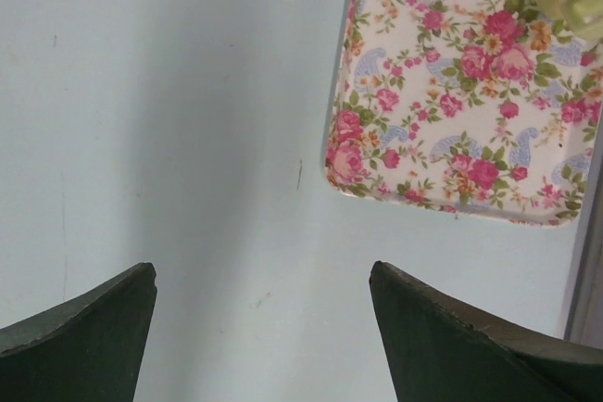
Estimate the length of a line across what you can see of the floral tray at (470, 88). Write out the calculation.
Actual size ≈ 21.2 cm
Opposite edges: (338, 81), (596, 124)
Size in pixels = √((596 - 338)² + (124 - 81)²) = 262 px
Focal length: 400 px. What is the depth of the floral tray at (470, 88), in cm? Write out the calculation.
Depth = focal length · actual size / size in pixels = 400 · 21.2 / 262 = 32.4 cm
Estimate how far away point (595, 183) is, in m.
0.35
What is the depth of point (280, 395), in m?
0.35
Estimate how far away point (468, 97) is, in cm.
33.2
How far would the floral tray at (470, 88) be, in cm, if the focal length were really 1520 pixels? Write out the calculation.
Depth = focal length · actual size / size in pixels = 1520 · 21.2 / 262 = 123.0 cm
